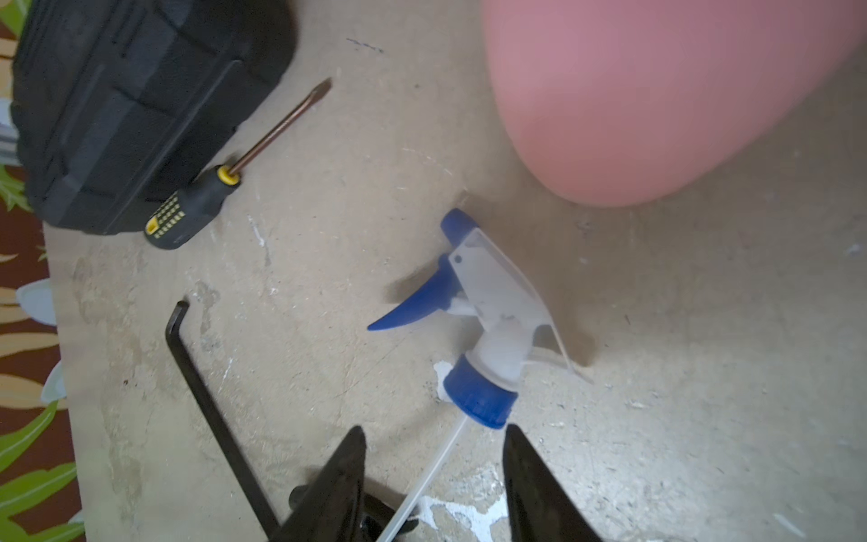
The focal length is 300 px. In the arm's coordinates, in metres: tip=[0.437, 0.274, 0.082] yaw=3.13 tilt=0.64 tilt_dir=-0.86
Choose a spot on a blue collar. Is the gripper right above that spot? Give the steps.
Blue collar: pixel (479, 399)
Spot straight below the gripper: (469, 403)
Gap right in the image ≈ 0.004 m
Gap up in the image ≈ 0.001 m
Image right, in the arm's axes = (cos(yaw), sin(yaw)) = (cos(3.13), sin(3.13)) = (-1.000, 0.012)
Image up, in the arm's axes = (-sin(yaw), cos(yaw)) = (-0.012, -1.000)
Move = gap right · image right + gap up · image up = 0.004 · (-1.000, 0.012) + 0.001 · (-0.012, -1.000) = (-0.004, -0.001) m
New position = tip + move = (0.437, 0.274) + (-0.004, -0.001) = (0.433, 0.273) m
Distance to move = √((-0.004)² + (-0.001)²) = 0.004 m
Lined up (within 0.02 m)? 0.004 < 0.02, so yes
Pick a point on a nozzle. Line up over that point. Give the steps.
Nozzle: pixel (488, 305)
Spot straight below the gripper: (469, 403)
Gap right in the image ≈ 0.005 m
Gap up in the image ≈ 0.036 m
Image right, in the arm's axes = (cos(yaw), sin(yaw)) = (cos(3.13), sin(3.13)) = (-1.000, 0.012)
Image up, in the arm's axes = (-sin(yaw), cos(yaw)) = (-0.012, -1.000)
Move = gap right · image right + gap up · image up = 0.005 · (-1.000, 0.012) + 0.036 · (-0.012, -1.000) = (-0.005, -0.036) m
New position = tip + move = (0.437, 0.274) + (-0.005, -0.036) = (0.432, 0.238) m
Distance to move = √((-0.005)² + (-0.036)²) = 0.036 m
Lined up before moving (within 0.02 m)? 0.036 ≥ 0.02, so no
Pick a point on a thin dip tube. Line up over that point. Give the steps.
Thin dip tube: pixel (435, 465)
Spot straight below the gripper: (469, 403)
Gap right in the image ≈ -0.028 m
Gap up in the image ≈ -0.047 m
Image right, in the arm's axes = (cos(yaw), sin(yaw)) = (cos(3.13), sin(3.13)) = (-1.000, 0.012)
Image up, in the arm's axes = (-sin(yaw), cos(yaw)) = (-0.012, -1.000)
Move = gap right · image right + gap up · image up = -0.028 · (-1.000, 0.012) + (-0.047) · (-0.012, -1.000) = (0.029, 0.047) m
New position = tip + move = (0.437, 0.274) + (0.029, 0.047) = (0.466, 0.321) m
Distance to move = √(0.029² + 0.047²) = 0.055 m
Lined up before moving (within 0.02 m)? 0.055 ≥ 0.02, so no
